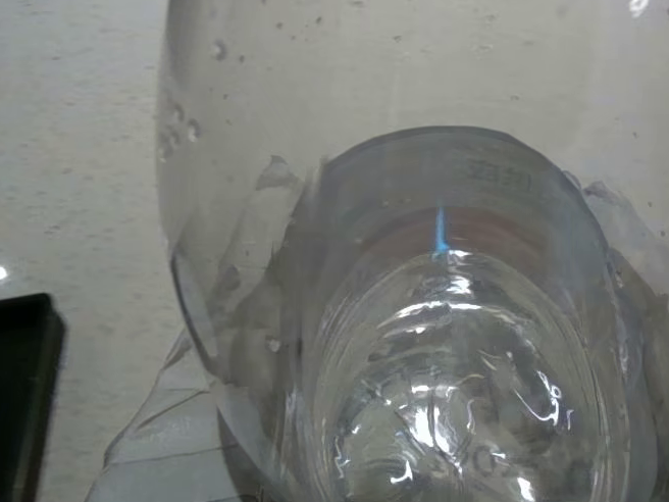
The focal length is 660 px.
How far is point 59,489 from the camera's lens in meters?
0.26

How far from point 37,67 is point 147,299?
0.20 meters

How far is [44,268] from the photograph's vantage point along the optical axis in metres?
0.32

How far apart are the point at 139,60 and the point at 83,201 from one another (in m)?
0.10

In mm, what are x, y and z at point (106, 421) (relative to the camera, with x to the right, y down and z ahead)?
(-90, 68, 269)

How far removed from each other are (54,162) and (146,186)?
0.06 meters

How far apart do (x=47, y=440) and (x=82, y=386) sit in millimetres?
24

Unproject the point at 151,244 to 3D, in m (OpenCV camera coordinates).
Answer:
(-0.085, -0.003, 0.315)

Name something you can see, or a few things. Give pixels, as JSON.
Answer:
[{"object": "bottle", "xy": [468, 54]}]

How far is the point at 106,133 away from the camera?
365mm

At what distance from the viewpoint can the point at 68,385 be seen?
0.28m

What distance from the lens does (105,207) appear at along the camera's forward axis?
334 mm

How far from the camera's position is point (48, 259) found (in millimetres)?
321

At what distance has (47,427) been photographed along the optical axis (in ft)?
0.89

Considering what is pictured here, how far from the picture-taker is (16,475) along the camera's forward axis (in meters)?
0.25
